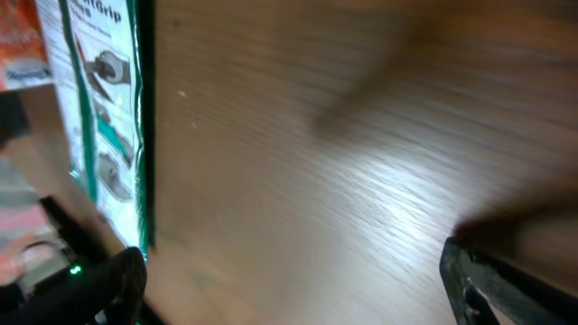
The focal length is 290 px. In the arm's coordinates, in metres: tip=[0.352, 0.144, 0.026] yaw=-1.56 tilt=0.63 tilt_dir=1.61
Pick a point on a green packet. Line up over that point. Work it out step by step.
Green packet: pixel (91, 31)
Spot straight below the gripper: (341, 213)
Error right in the image ≈ -0.160 m
Error up in the image ≈ 0.068 m
Image right, in the arm's axes = (cos(yaw), sin(yaw)) = (cos(-1.56), sin(-1.56)) = (0.011, -1.000)
Image up, in the arm's axes = (-sin(yaw), cos(yaw)) = (1.000, 0.011)
Move = error right · image right + error up · image up = -0.160 · (0.011, -1.000) + 0.068 · (1.000, 0.011) = (0.066, 0.161) m
Goal = tip + move = (0.352, 0.144) + (0.066, 0.161) = (0.418, 0.305) m
Length of the move = √(0.066² + 0.161²) = 0.174 m
Lined up already (within 0.02 m)? 0.174 ≥ 0.02, so no
